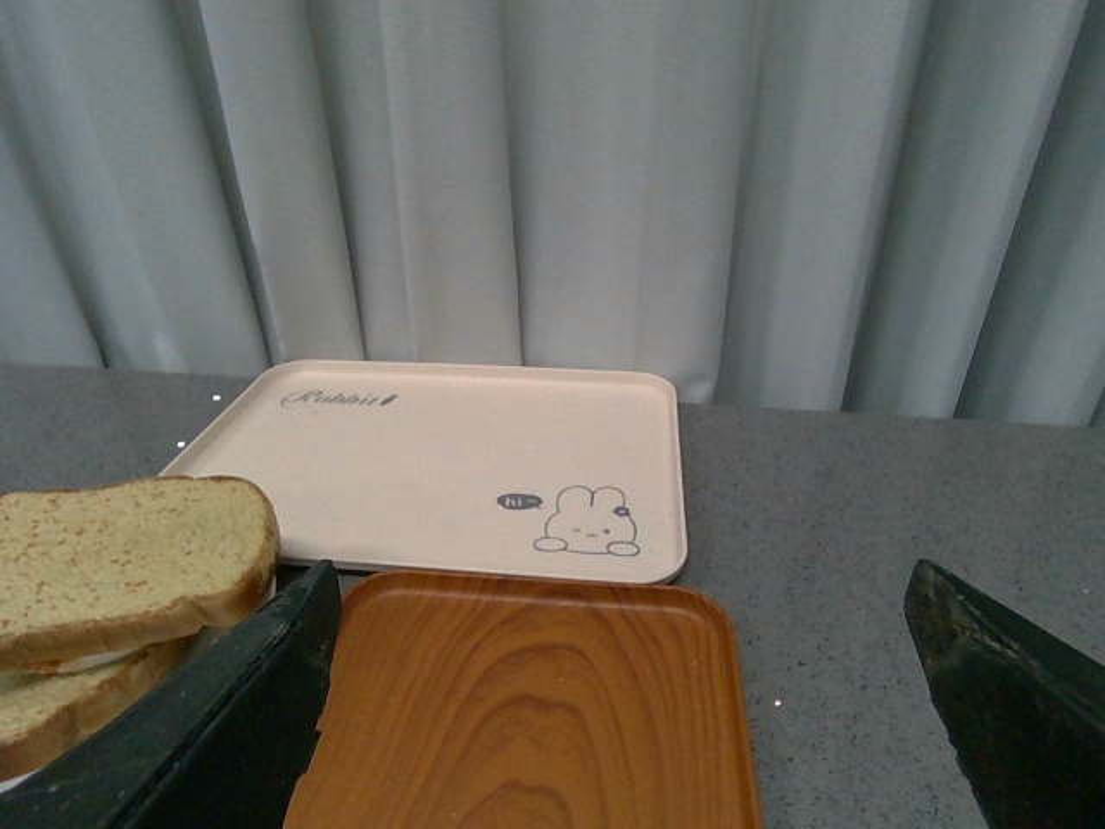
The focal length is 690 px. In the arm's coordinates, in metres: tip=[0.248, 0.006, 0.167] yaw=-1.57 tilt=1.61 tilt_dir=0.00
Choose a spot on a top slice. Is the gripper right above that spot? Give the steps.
Top slice: at (130, 560)
Going straight down, the gripper lands: below the image
Offset right in the image ≈ -0.218 m
Offset up in the image ≈ 0.184 m
Image right, in the arm's axes = (cos(yaw), sin(yaw)) = (cos(-1.57), sin(-1.57)) = (0.001, -1.000)
Image up, in the arm's axes = (-sin(yaw), cos(yaw)) = (1.000, 0.001)
Move = offset right × image right + offset up × image up = -0.218 × (0.001, -1.000) + 0.184 × (1.000, 0.001) = (0.184, 0.218) m
Target = tip + move = (0.248, 0.006) + (0.184, 0.218) = (0.432, 0.224) m
Distance to move = √(0.184² + 0.218²) = 0.285 m
Lined up (within 0.02 m)? 0.285 ≥ 0.02, so no
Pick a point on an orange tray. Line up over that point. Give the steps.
Orange tray: at (527, 708)
Going straight down, the gripper lands: below the image
Offset right in the image ≈ -0.028 m
Offset up in the image ≈ 0.160 m
Image right, in the arm's axes = (cos(yaw), sin(yaw)) = (cos(-1.57), sin(-1.57)) = (0.001, -1.000)
Image up, in the arm's axes = (-sin(yaw), cos(yaw)) = (1.000, 0.001)
Move = offset right × image right + offset up × image up = -0.028 × (0.001, -1.000) + 0.160 × (1.000, 0.001) = (0.160, 0.028) m
Target = tip + move = (0.248, 0.006) + (0.160, 0.028) = (0.408, 0.034) m
Distance to move = √(0.160² + 0.028²) = 0.162 m
Lined up already (within 0.02 m)? 0.162 ≥ 0.02, so no
